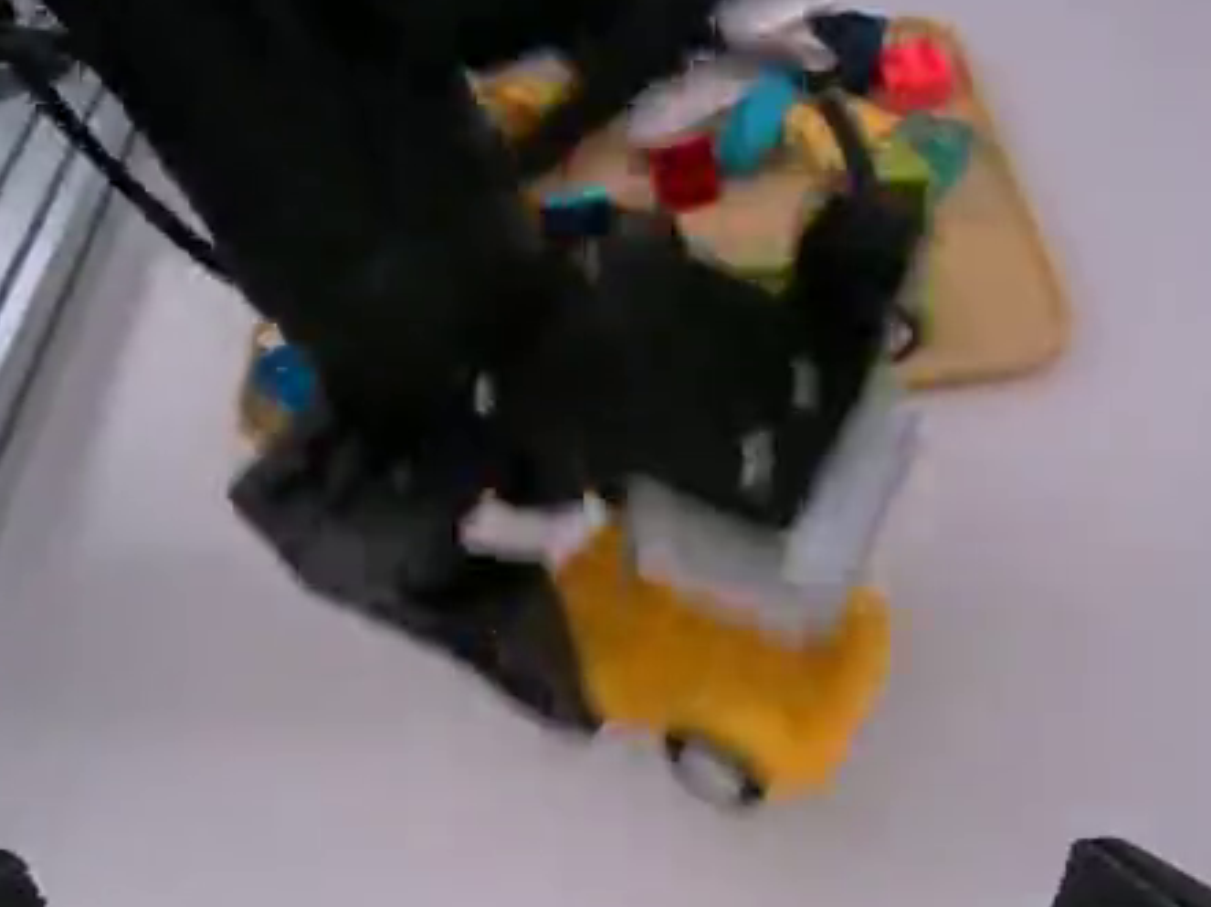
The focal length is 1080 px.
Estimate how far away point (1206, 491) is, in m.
0.410
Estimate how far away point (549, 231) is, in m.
0.217
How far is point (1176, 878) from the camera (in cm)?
8.2
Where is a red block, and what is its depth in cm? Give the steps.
Location: (683, 168)
Edges: (652, 184), (716, 166)
Size in pixels = √((716 − 652)² + (184 − 166)²) = 66 px
Physical size ≈ 3.3 cm
Depth = focal length × physical size ÷ size in pixels = 1080 × 3.3 ÷ 66 = 54.0 cm
